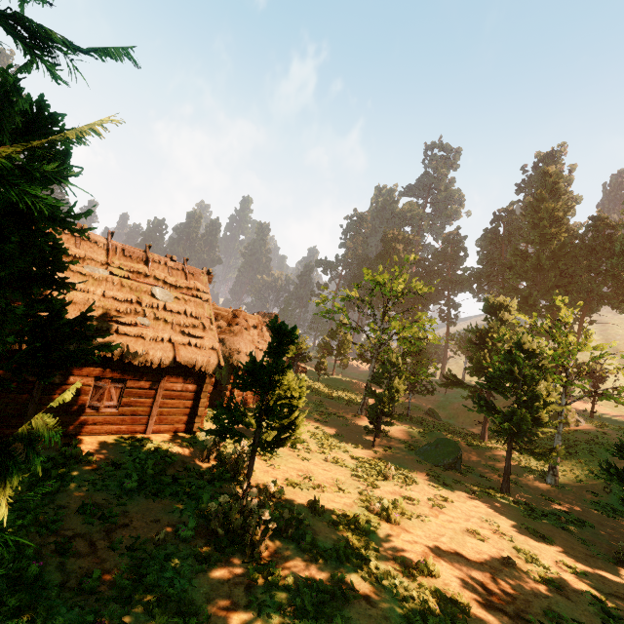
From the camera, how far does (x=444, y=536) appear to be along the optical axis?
11.1 meters

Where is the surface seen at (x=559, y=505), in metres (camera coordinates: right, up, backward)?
(13.34, -10.45, -16.84)

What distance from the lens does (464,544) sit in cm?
1085

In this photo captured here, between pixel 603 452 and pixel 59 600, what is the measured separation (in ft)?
102

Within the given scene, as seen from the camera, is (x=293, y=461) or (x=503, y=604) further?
(x=293, y=461)

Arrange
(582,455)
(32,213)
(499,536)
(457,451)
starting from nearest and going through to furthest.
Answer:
(32,213) → (499,536) → (457,451) → (582,455)

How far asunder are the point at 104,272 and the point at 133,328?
9.83 feet

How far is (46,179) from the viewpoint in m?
6.30

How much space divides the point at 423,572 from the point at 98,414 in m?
12.3

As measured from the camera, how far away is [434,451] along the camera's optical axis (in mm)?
20312

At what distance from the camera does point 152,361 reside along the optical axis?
12.7 m

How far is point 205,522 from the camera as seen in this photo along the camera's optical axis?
8945 millimetres

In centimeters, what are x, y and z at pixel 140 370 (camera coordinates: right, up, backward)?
(-704, -243, -1284)

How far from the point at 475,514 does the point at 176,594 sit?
1249cm

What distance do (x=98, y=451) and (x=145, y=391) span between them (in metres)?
2.70

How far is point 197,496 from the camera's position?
33.0 ft

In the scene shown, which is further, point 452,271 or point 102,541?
point 452,271

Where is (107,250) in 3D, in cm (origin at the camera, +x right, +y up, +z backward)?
(-950, 288, -1452)

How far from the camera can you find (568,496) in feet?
61.6

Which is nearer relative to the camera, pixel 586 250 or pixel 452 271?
pixel 586 250

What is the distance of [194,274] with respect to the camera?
17.4 metres

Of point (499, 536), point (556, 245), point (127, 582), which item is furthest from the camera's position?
point (556, 245)

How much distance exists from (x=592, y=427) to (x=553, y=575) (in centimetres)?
2323
